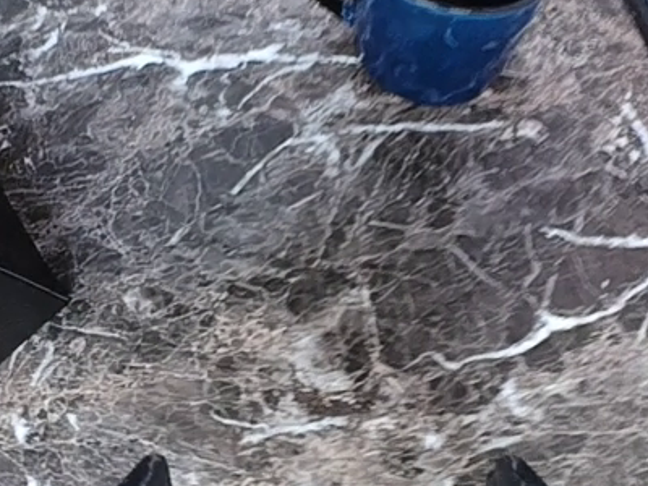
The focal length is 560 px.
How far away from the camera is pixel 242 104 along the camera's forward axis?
280mm

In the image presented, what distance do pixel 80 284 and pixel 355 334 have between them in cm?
13.5

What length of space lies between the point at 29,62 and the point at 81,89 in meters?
0.047

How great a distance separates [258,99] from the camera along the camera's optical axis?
280 mm

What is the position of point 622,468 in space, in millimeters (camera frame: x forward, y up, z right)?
(227, -109, 145)

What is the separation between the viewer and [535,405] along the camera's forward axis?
0.237 m

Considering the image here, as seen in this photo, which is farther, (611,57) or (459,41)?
(611,57)

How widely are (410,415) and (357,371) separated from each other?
0.031 metres

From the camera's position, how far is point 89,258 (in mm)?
256

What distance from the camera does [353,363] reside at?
243 millimetres

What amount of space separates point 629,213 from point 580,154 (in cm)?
4.1

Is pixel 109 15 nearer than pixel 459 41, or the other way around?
pixel 459 41

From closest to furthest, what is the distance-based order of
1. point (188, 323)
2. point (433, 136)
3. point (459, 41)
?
point (459, 41) → point (188, 323) → point (433, 136)

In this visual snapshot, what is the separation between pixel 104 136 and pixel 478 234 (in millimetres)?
198

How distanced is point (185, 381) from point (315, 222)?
95 millimetres

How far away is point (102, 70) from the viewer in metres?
0.287

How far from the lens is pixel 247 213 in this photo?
0.863 ft

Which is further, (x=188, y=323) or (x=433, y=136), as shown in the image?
(x=433, y=136)

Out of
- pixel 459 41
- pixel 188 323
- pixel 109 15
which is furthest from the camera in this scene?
pixel 109 15

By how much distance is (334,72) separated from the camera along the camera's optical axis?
285mm

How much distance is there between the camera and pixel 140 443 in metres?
0.232

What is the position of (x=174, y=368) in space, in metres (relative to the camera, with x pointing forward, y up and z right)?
(0.242, -0.057, -0.068)

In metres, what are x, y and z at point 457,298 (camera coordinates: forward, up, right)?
(0.251, -0.026, 0.062)
